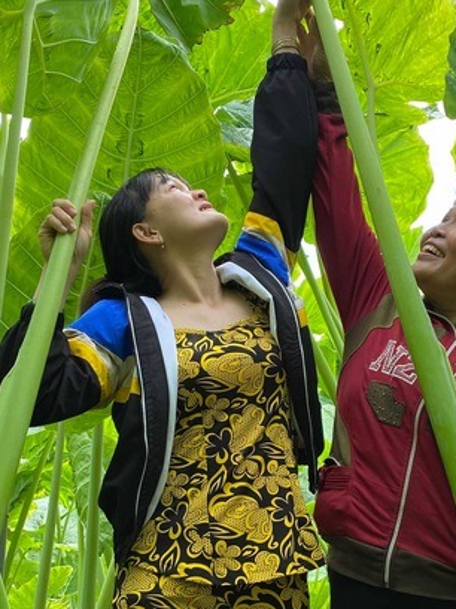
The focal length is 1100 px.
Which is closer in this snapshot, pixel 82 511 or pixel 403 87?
pixel 403 87

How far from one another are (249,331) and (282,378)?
0.07m

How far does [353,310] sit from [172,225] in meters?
0.28

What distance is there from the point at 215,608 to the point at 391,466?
0.92 ft

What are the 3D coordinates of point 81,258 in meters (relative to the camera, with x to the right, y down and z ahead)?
(-0.17, -0.05, 1.28)

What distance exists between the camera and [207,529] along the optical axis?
49.2 inches

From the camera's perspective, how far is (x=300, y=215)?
1.49 metres

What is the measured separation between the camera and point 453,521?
4.20ft

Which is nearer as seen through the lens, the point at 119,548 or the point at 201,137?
the point at 119,548

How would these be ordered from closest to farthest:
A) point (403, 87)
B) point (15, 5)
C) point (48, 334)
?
point (48, 334) → point (15, 5) → point (403, 87)

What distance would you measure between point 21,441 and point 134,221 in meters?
0.52

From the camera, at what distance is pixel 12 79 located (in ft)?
5.28

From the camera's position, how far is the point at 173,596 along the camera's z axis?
1.22 meters

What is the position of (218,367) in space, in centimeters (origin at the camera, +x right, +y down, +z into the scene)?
(-1, 8, 132)

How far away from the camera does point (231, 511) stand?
126cm

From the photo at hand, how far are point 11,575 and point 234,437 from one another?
3.93 ft

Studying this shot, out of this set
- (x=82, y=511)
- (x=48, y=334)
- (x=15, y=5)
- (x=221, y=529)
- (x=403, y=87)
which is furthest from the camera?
(x=82, y=511)

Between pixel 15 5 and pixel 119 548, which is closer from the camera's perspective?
pixel 119 548

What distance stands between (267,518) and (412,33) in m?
0.90

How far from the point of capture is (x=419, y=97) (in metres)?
1.91

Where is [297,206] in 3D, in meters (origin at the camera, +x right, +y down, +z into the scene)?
(0.09, -0.13, 1.48)

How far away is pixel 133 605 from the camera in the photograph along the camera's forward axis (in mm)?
1220

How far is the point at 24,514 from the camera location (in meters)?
1.78
